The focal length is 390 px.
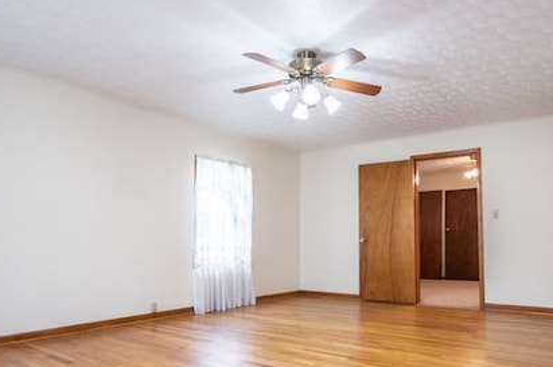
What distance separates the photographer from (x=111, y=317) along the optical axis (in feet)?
14.7

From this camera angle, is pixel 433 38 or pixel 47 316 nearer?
pixel 433 38

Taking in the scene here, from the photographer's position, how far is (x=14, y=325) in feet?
12.6

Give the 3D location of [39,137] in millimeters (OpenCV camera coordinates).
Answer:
(-2302, -425, 4245)

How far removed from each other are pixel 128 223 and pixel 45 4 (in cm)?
246

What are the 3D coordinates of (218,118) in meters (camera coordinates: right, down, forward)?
(-0.73, -0.84, 5.43)

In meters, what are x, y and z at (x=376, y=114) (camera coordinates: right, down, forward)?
(1.30, -0.87, 4.96)

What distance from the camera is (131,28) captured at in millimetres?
3247

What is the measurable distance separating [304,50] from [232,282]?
3543 mm

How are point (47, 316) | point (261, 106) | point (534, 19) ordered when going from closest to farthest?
point (534, 19)
point (47, 316)
point (261, 106)

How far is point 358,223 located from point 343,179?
0.85 m

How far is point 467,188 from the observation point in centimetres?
884

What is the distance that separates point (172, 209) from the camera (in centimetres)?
524

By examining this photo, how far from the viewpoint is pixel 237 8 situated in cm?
286

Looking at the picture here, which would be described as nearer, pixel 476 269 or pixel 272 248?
pixel 272 248

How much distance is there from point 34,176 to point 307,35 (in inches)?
118

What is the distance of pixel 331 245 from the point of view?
6.67 meters

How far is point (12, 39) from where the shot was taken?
3.56 meters

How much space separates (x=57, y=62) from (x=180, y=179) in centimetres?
191

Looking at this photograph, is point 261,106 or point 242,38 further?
point 261,106

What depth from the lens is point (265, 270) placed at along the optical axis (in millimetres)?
6374

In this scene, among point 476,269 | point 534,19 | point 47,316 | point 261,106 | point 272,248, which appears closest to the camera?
point 534,19

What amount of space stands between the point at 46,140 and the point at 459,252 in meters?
8.16
